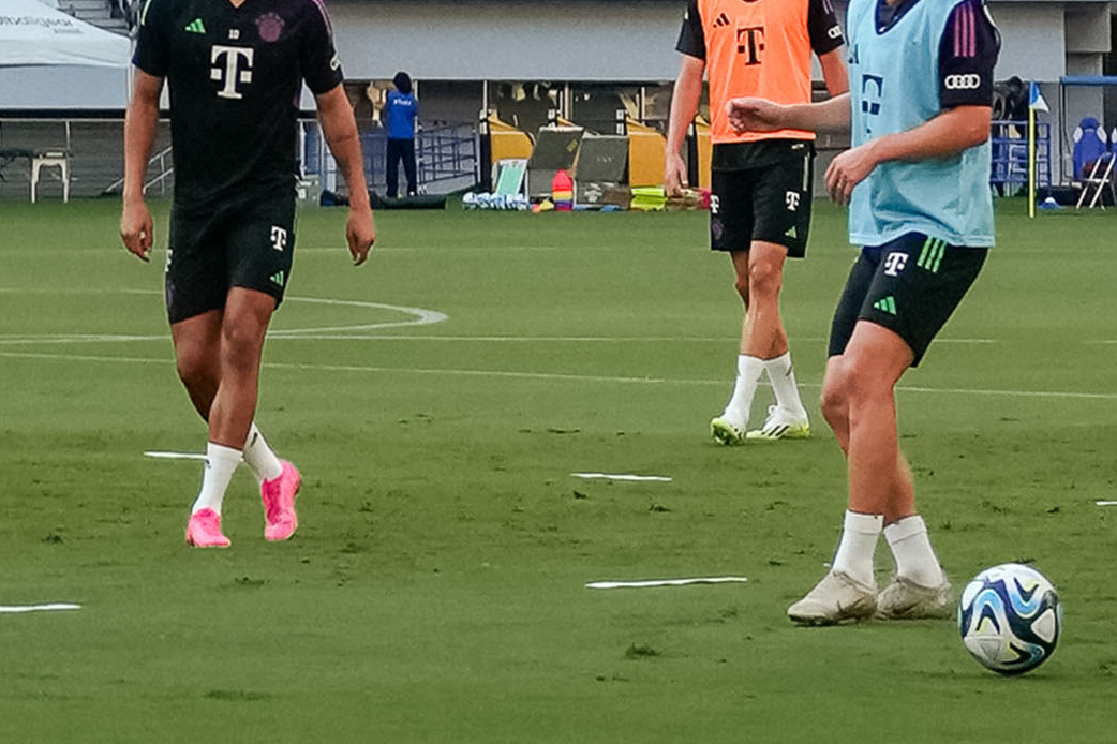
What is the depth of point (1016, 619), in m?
8.000
